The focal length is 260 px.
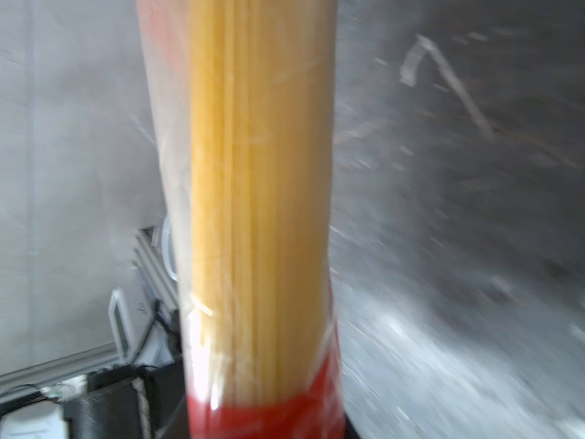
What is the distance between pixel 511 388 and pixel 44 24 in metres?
0.575

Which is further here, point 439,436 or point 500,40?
point 439,436

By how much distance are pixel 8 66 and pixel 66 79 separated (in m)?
0.063

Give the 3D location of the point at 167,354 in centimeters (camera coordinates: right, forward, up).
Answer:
(-19.4, 38.4, -19.5)

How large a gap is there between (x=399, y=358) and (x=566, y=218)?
0.109 m

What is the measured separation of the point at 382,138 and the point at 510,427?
15.6cm

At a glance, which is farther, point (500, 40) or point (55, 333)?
point (55, 333)

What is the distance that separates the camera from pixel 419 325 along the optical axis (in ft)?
0.556

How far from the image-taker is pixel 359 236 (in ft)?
0.634

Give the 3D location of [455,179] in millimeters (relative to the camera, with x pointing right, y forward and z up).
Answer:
(87, 156, 20)

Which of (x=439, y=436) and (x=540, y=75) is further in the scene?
(x=439, y=436)

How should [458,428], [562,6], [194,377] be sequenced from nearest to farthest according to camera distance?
[194,377] < [562,6] < [458,428]

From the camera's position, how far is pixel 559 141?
0.429 feet

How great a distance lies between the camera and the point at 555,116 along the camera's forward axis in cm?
13.1

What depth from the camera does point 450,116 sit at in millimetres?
156

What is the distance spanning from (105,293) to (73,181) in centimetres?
24.8

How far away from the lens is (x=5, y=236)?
1.222 feet

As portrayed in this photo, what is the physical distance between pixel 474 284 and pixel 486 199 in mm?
42

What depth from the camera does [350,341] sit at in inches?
7.85

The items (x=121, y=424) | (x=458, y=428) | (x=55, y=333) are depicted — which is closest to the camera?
(x=458, y=428)

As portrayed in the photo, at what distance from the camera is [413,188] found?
0.169 metres

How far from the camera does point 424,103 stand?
0.164 metres

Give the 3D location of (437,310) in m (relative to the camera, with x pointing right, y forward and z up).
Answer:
(0.082, 0.163, -0.049)
